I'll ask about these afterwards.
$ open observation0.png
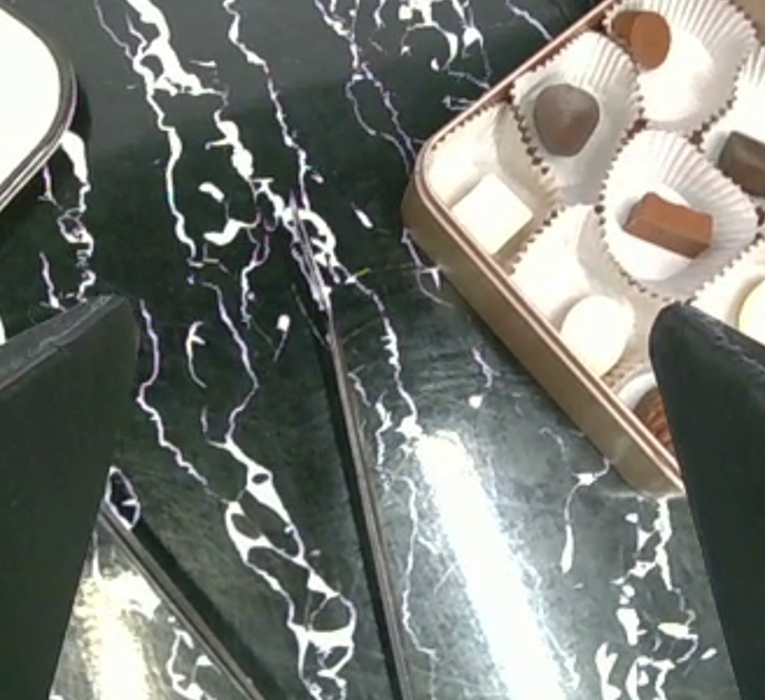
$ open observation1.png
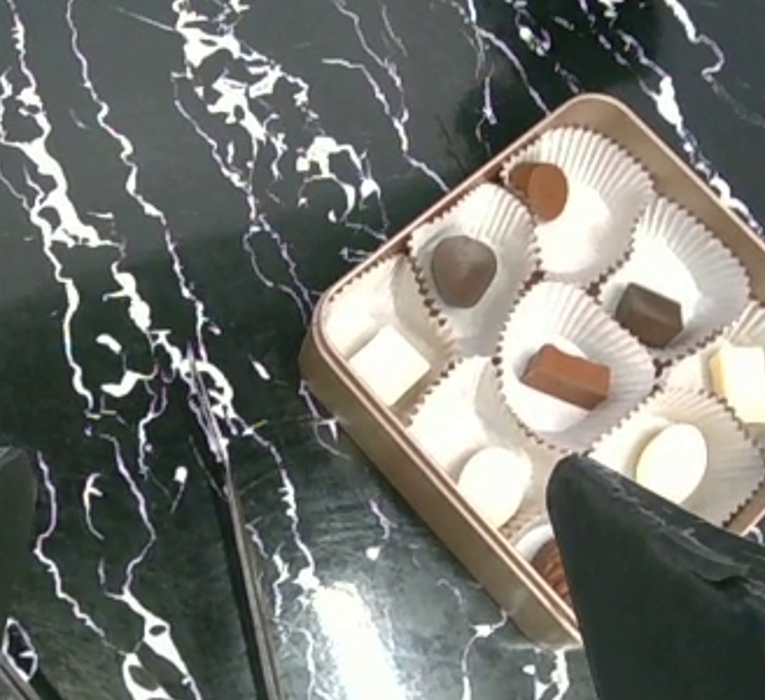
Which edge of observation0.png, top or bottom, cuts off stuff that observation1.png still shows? top
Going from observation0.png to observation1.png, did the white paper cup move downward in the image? yes
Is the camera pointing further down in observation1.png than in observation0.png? no
